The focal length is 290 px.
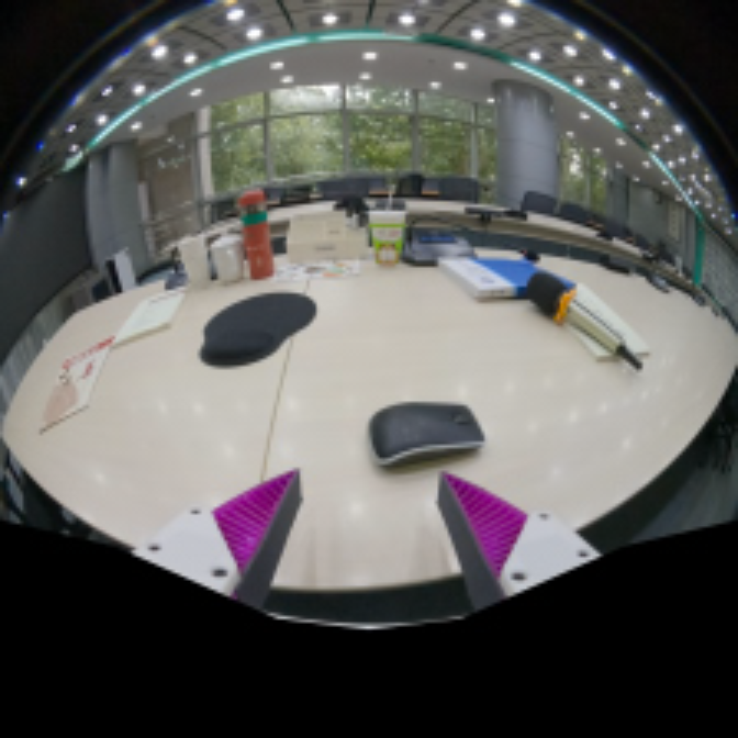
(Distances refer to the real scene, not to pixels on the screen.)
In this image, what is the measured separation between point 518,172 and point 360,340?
4258mm

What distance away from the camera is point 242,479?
0.762 feet

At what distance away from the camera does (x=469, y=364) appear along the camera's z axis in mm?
359

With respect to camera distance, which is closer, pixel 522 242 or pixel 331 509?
pixel 331 509

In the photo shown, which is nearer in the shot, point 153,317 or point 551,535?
point 551,535

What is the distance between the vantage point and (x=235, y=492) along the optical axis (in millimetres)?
221

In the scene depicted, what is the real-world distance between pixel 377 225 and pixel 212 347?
434 millimetres

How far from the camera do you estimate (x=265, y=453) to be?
258mm

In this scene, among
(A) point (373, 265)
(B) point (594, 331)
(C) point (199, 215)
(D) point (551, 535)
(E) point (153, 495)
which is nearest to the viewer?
(D) point (551, 535)

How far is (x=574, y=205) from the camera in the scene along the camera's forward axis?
110.29 inches

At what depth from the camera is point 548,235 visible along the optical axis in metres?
1.70

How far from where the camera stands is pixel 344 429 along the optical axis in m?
0.28

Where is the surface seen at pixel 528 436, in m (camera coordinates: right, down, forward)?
(0.165, 0.071, 0.260)

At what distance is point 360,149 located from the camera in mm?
3975

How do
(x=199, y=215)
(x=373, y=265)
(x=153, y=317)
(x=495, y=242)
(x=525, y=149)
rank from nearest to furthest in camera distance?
(x=153, y=317), (x=373, y=265), (x=495, y=242), (x=525, y=149), (x=199, y=215)

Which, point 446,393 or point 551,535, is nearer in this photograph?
point 551,535

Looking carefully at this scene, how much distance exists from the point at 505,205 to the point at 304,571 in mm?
4542

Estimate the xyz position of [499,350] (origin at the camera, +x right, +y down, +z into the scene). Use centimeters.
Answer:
(18.5, -2.5, 38.2)

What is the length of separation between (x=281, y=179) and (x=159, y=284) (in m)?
4.62

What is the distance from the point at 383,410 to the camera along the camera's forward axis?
0.27 metres

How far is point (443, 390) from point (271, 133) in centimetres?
552.4

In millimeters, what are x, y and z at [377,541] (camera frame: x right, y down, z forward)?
(6, 131, 189)

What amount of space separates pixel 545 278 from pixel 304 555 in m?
0.55
